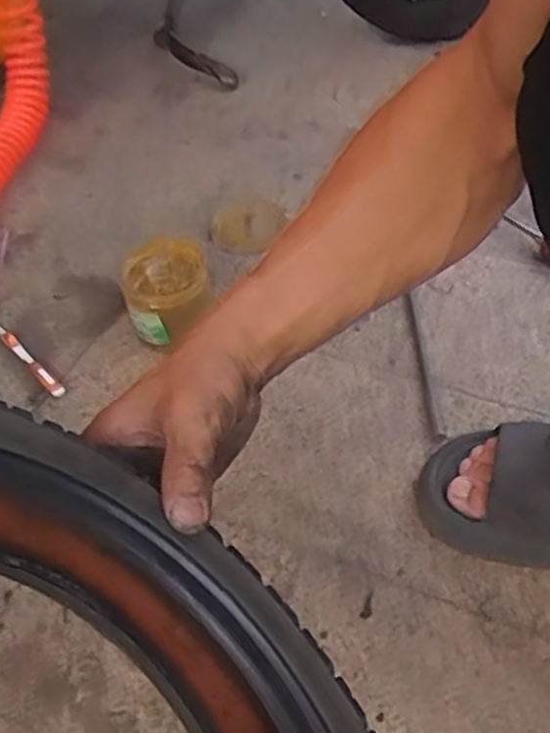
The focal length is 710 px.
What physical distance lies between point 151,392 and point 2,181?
63.8 centimetres

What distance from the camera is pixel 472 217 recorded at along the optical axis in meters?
0.40

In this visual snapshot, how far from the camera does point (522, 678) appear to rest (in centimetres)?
47.1

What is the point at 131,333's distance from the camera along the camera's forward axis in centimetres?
72.3

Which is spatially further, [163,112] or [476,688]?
[163,112]

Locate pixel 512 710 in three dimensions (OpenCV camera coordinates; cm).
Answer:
(15.8, 22.9, 45.7)

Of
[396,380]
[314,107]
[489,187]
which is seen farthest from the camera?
[314,107]

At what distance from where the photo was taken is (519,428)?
1.839 feet

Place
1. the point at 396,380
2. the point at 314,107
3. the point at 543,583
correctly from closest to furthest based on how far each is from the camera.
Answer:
the point at 543,583, the point at 396,380, the point at 314,107

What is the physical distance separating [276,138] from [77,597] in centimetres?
77.8

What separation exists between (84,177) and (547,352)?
60.9 cm

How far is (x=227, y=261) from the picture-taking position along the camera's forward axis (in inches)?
31.73

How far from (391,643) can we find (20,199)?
26.27 inches

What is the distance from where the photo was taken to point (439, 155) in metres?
0.37

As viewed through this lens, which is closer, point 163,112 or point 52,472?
point 52,472

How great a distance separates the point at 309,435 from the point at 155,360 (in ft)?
0.60

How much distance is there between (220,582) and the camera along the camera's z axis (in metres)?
0.32

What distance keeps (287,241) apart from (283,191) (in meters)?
0.52

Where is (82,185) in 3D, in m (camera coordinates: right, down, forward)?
(-0.240, -0.225, 0.911)

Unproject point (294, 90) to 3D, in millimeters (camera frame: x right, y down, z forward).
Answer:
(28, -395, 1055)

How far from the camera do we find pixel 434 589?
1.711 feet

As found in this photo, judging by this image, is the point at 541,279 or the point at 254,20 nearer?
the point at 541,279

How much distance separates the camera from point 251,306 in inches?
14.97
